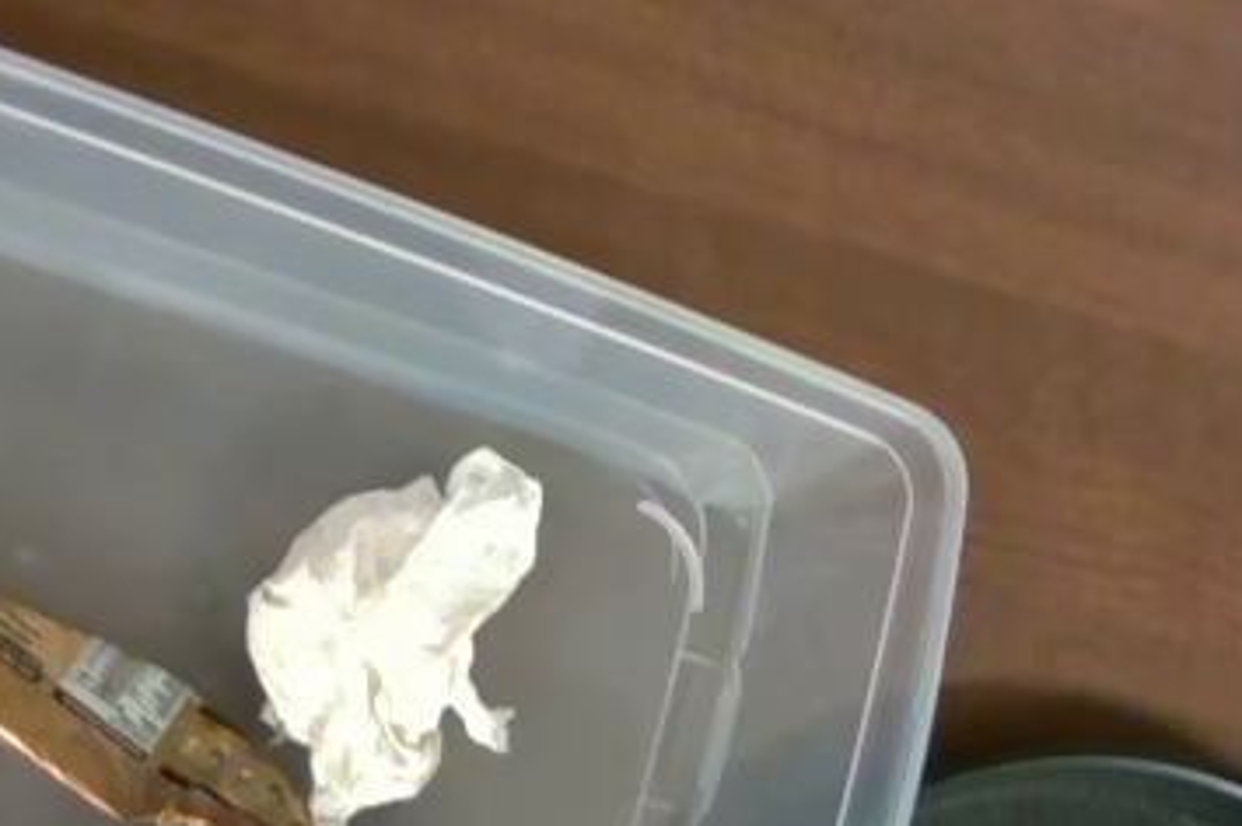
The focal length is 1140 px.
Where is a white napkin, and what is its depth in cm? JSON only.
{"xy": [400, 572], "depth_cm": 30.1}
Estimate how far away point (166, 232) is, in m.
0.309
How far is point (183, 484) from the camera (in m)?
0.334
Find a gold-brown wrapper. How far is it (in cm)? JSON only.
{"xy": [82, 705], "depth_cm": 29.7}
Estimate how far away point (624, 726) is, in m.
0.357
